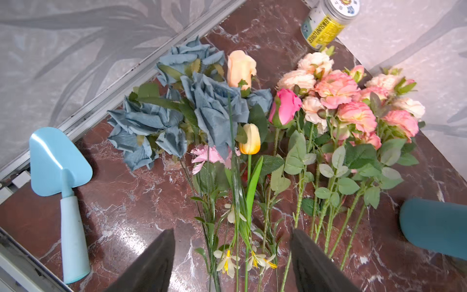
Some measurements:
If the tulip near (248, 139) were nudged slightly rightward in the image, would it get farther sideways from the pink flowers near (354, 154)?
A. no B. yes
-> A. no
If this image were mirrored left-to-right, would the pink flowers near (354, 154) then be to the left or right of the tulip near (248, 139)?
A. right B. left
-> B. left
